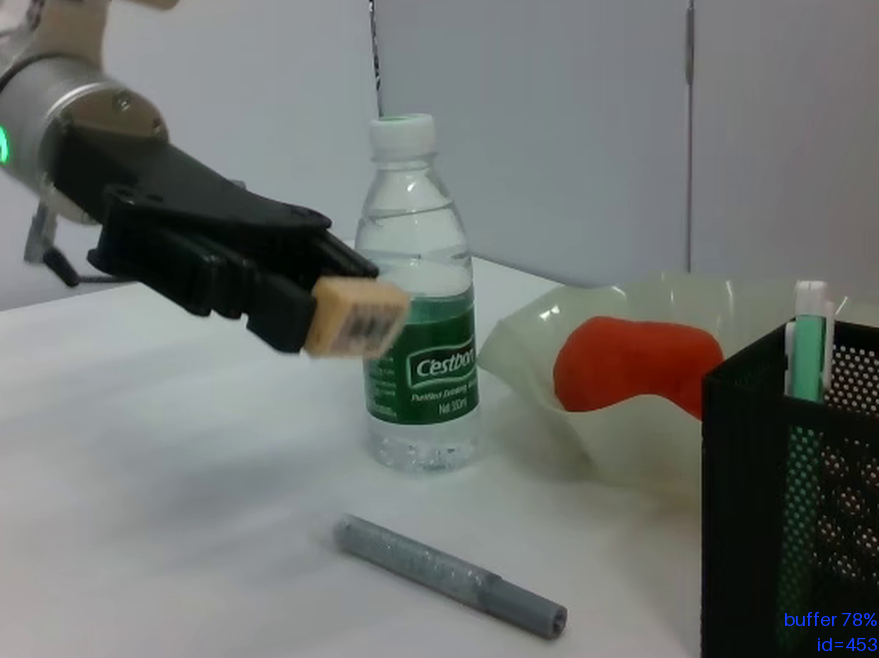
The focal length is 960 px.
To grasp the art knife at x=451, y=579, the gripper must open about 15 mm.
